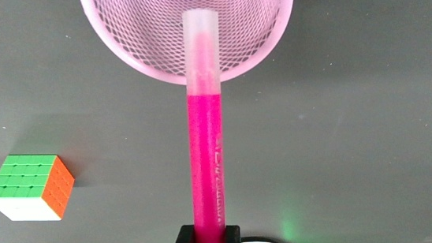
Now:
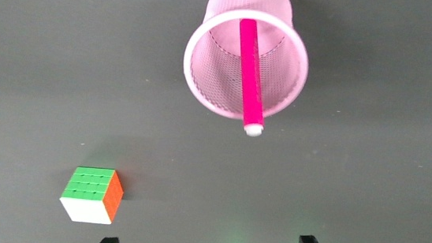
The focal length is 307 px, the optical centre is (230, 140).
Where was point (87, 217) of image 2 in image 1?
[29, 215]
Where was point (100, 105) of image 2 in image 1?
[11, 75]
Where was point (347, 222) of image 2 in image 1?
[338, 191]
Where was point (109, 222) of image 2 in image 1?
[58, 218]
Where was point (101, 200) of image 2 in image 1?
[40, 195]
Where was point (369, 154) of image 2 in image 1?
[367, 114]
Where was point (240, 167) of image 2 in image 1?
hidden
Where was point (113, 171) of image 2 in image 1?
[54, 157]
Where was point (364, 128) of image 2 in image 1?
[363, 84]
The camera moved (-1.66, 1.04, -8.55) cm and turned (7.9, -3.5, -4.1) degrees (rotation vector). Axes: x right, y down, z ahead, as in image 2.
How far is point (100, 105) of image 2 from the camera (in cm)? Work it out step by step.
Match in image 1: (11, 75)
Lens distortion: small
Corrected for the turn = (11, 75) rotated by (-7.9, 3.5, 4.1) degrees = (46, 106)
Disparity in x = 46 − 100 = -54 px
Pixels from centre = 46 − 230 = -184 px
Depth = (focal length × move right − pixels from centre × move ahead) / disparity = (307 × (-1.66) − (-184) × (-8.55)) / (-54) = (-509.62 − 1573.2) / (-54) = -2082.82 / (-54) = 38.6 cm
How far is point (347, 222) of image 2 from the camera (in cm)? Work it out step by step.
Match in image 1: (338, 191)
Lens distortion: small
Corrected for the turn = (338, 191) rotated by (-7.9, 3.5, 4.1) degrees = (358, 246)
Disparity in y = 246 − 222 = 24 px
Pixels from centre = 246 − 140 = 106 px
Depth = (focal length × move down − pixels from centre × move ahead) / disparity = (307 × 1.04 − 106 × (-8.55)) / 24 = (319.28 − (-906.3)) / 24 = 1225.58 / 24 = 51.1 cm
